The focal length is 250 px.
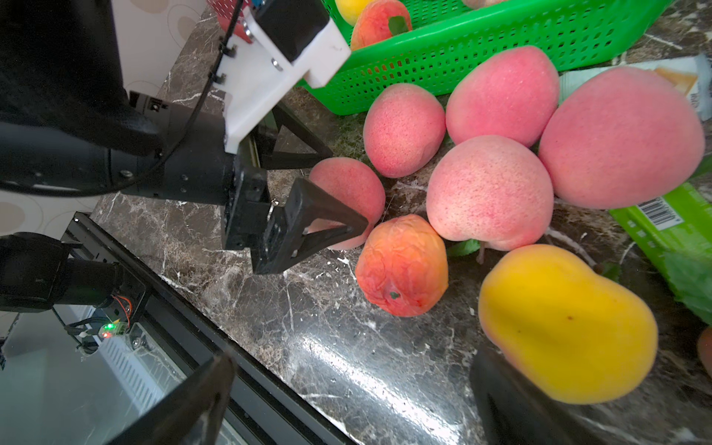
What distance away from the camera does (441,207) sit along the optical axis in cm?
17.3

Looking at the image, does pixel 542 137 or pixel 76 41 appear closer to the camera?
pixel 76 41

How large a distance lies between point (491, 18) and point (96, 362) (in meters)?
0.62

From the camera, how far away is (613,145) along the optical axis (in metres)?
0.14

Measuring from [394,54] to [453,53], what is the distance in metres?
0.05

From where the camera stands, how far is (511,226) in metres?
0.15

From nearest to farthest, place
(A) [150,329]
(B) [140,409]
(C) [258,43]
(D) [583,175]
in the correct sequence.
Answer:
1. (C) [258,43]
2. (D) [583,175]
3. (B) [140,409]
4. (A) [150,329]

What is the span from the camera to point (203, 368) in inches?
3.20

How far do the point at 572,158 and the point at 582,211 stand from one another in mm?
65

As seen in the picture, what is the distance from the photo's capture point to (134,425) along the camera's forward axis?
6.2cm

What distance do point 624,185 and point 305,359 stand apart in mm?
278

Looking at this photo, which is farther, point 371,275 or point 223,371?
point 371,275

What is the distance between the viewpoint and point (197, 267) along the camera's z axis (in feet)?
1.18

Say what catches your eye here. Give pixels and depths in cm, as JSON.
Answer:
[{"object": "yellow peach", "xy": [566, 327], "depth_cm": 12.5}]

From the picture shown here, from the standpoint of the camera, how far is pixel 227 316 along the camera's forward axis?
1.017 feet

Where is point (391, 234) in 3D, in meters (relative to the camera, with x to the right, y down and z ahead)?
(0.027, 0.009, 0.185)

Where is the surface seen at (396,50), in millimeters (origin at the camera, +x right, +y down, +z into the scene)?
(33, -125, 195)

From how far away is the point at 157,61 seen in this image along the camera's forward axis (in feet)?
2.10
